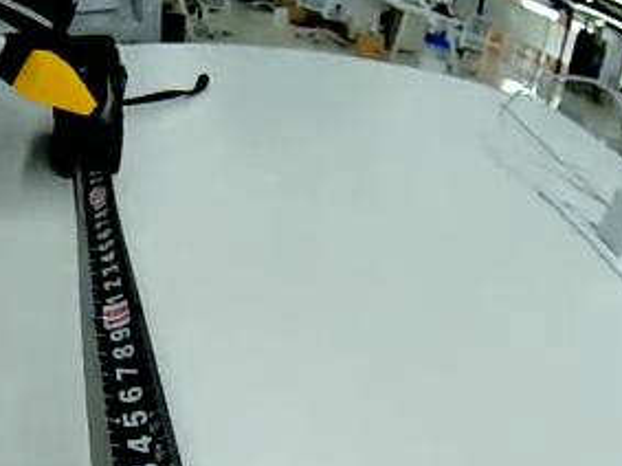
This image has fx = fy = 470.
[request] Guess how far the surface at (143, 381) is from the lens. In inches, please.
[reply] 5.8 inches
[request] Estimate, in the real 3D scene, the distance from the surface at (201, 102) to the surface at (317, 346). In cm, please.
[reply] 28.8 centimeters
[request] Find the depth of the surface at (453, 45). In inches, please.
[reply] 174.3 inches
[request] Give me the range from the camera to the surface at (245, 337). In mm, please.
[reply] 190 millimeters
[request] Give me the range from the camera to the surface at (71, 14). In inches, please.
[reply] 42.3 inches
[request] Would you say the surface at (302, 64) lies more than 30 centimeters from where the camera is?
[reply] yes
